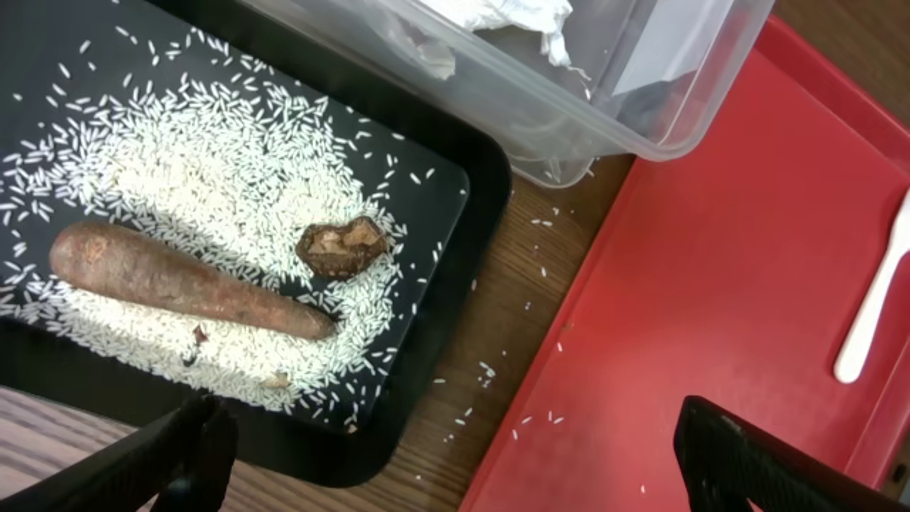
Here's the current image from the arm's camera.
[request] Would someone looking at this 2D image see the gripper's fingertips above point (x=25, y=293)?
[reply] no
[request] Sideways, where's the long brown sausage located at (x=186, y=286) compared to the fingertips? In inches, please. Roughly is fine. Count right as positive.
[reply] -5
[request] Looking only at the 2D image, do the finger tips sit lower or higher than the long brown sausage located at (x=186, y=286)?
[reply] lower
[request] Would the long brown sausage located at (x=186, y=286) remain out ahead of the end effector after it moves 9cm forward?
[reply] yes
